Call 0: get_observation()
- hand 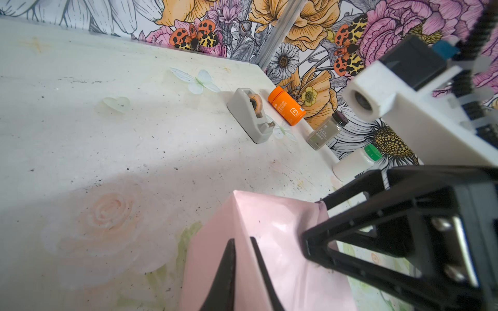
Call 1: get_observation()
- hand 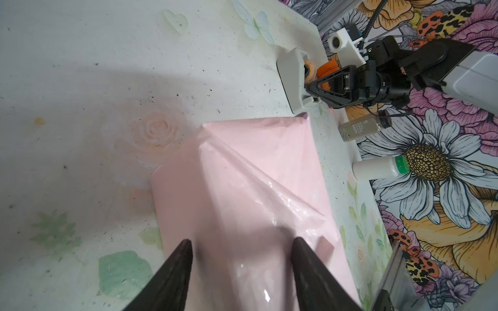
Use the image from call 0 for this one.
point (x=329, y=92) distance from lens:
602 mm
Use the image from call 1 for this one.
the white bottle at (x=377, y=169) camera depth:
439 mm
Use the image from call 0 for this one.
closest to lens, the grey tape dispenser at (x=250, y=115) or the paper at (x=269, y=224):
the paper
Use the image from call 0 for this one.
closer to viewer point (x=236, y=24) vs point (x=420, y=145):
point (x=420, y=145)
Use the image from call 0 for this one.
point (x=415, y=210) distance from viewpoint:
87 mm
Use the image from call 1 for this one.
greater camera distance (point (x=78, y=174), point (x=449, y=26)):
point (x=449, y=26)
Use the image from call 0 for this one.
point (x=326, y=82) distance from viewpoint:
604 mm
